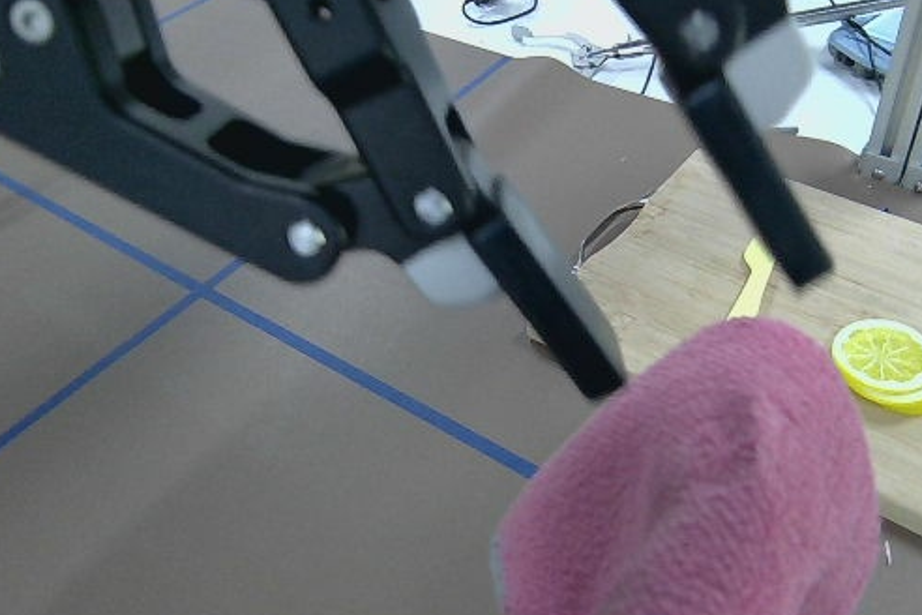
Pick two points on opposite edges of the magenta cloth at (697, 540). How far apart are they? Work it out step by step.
Actual size: about 8.5 cm
Edge pixels: (495, 540), (877, 540)
Size in the image = 877 - 495 = 382 px
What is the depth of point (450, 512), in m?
0.499
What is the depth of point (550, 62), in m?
0.855
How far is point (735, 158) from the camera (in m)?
0.129
